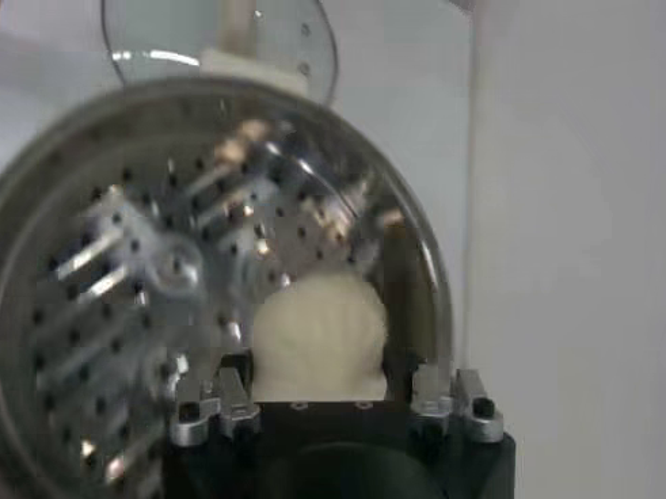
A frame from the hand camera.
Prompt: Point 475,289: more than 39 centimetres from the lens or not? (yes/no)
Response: Yes.

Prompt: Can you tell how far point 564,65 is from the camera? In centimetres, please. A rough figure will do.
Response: 55 centimetres.

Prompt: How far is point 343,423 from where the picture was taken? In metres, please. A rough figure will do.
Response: Roughly 0.15 metres from the viewpoint.

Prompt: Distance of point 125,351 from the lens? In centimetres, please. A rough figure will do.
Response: 29 centimetres or so.

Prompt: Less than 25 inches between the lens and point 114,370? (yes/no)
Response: Yes.

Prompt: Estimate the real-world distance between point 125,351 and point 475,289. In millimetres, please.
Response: My estimate is 431 millimetres.

